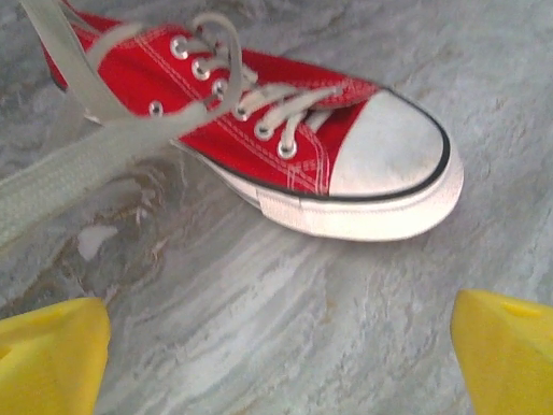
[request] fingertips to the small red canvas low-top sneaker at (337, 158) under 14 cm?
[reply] Yes
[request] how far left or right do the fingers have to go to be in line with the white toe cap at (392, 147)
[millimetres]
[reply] Right by 50 mm
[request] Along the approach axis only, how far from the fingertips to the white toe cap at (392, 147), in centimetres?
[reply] 9.8 cm
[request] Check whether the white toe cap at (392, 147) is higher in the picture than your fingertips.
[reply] Yes
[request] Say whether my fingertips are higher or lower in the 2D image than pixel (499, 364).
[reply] Higher
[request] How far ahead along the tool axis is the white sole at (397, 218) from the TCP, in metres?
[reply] 0.083 m
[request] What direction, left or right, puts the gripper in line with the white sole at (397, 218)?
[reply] Right
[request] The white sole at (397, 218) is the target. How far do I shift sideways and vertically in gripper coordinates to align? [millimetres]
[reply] Right by 52 mm / down by 28 mm
